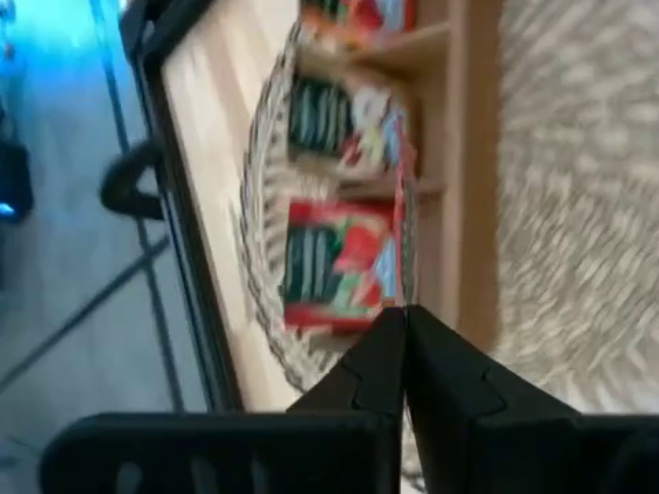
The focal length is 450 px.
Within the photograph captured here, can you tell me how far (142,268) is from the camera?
2.078 m

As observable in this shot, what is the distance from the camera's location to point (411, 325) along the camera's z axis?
0.092 meters

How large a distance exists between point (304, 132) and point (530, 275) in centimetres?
13.6

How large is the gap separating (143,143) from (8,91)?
3743 mm

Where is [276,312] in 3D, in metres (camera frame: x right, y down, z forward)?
(-0.038, 0.048, 0.334)

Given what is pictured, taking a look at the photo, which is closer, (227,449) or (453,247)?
(227,449)

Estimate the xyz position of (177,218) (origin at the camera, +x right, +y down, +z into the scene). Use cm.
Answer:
(-13.4, -2.5, 40.8)

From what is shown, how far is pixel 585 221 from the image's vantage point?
0.674ft

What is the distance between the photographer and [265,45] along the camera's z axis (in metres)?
0.374

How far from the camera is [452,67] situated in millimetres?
203

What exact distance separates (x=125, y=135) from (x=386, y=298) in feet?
7.688

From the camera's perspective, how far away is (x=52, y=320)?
2632 mm

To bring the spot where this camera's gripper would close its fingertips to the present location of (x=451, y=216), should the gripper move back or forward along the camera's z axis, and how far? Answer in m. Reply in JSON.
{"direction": "forward", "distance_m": 0.102}

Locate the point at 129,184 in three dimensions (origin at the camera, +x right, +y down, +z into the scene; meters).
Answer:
(-0.192, -0.060, 0.445)

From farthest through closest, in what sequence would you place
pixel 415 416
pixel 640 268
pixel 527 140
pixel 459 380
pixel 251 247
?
pixel 251 247
pixel 527 140
pixel 640 268
pixel 415 416
pixel 459 380

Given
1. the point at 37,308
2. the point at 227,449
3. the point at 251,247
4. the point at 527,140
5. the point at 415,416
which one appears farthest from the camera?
the point at 37,308

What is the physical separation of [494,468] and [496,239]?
19.8cm

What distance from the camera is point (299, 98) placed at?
0.224 meters

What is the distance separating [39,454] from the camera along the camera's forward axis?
2.612 meters

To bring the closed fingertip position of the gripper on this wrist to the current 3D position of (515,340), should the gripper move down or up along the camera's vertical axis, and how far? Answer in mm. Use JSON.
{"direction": "down", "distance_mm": 29}

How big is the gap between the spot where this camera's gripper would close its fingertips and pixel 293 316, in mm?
123

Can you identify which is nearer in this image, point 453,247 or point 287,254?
point 453,247

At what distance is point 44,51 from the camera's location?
300.2cm

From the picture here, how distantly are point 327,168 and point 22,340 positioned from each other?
3.304 metres

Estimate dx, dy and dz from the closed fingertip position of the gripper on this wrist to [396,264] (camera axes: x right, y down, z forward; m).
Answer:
(0.017, -0.011, 0.130)

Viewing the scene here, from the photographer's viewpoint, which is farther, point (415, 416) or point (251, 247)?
point (251, 247)

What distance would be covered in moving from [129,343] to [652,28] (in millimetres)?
2245
